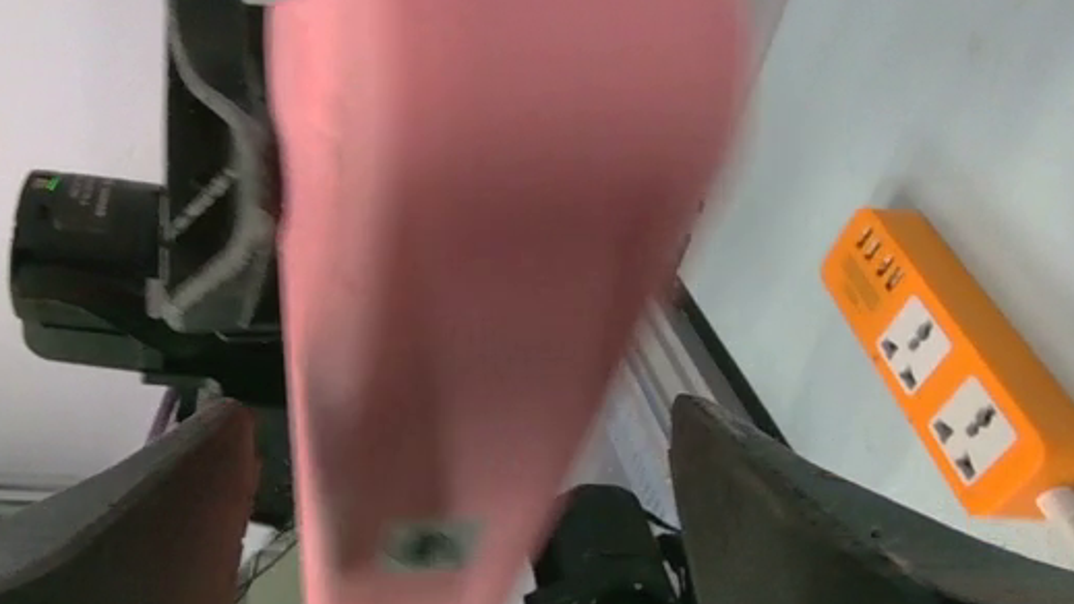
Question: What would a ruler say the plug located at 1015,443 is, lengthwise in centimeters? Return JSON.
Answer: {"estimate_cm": 15.8}

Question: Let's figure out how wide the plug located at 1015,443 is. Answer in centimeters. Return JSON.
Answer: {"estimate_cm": 5.6}

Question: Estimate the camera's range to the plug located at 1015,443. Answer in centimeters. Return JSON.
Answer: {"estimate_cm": 34.6}

